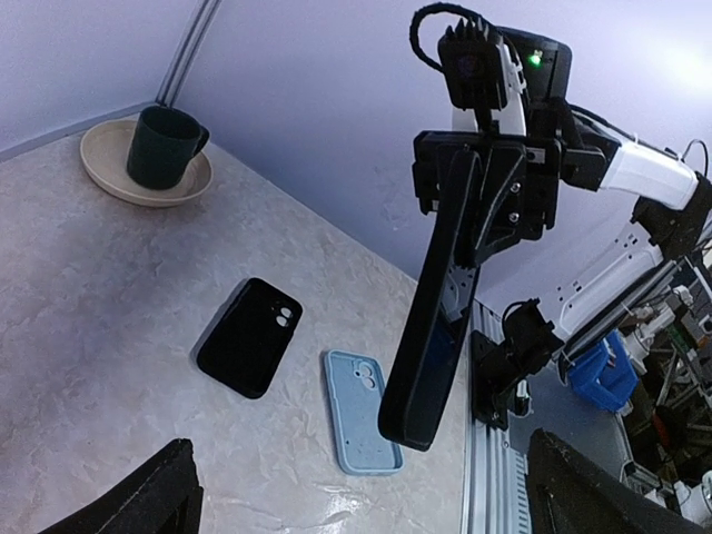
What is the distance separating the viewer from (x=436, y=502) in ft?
1.245

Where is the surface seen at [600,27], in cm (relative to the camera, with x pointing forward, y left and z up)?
(48.3, -40.7, 40.3)

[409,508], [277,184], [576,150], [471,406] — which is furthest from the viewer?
[277,184]

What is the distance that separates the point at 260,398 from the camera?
1.194 ft

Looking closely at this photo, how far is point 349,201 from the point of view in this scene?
2.451 ft

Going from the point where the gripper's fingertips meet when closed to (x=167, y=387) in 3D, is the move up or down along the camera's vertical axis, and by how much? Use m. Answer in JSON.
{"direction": "down", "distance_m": 0.056}

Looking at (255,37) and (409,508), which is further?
(255,37)

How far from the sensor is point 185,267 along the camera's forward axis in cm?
42.4

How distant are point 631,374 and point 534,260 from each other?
0.407 meters

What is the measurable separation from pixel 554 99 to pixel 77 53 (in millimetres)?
587

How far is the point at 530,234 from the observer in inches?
9.72

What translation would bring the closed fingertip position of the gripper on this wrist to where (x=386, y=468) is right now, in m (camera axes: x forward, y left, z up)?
(0.284, -0.030, -0.162)

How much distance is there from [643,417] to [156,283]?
353.5 centimetres

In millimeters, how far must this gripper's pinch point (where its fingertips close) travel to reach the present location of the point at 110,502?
62

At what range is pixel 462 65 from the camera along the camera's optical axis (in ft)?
0.629

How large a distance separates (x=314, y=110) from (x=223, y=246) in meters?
0.331

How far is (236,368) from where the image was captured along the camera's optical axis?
366mm

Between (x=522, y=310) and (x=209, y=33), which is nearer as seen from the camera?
(x=522, y=310)

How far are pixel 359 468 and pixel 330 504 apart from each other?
0.053m

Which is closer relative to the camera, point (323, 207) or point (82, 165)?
point (82, 165)

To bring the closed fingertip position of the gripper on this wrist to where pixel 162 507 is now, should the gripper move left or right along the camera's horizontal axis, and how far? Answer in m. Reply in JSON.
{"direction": "left", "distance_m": 0.048}

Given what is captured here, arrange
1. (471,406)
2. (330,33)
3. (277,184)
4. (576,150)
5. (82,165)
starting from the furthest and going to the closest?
(277,184) > (330,33) > (471,406) > (82,165) > (576,150)

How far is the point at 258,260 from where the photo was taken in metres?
0.507

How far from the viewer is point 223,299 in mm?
425

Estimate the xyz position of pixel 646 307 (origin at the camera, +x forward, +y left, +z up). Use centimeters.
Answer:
(68.4, -62.2, -8.5)

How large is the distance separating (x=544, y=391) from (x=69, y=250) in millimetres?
798

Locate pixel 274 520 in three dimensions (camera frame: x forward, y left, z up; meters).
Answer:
(0.279, 0.070, -0.212)
